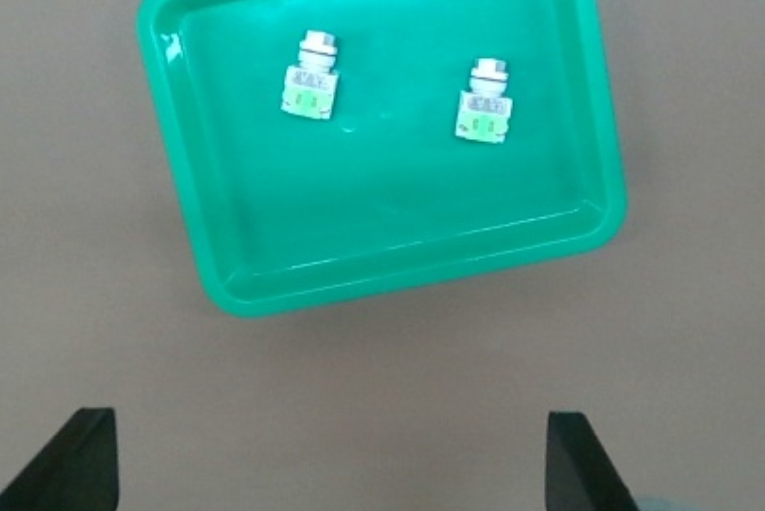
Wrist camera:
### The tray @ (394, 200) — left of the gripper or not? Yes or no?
no

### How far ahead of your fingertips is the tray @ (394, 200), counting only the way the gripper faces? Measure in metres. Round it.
0.42 metres

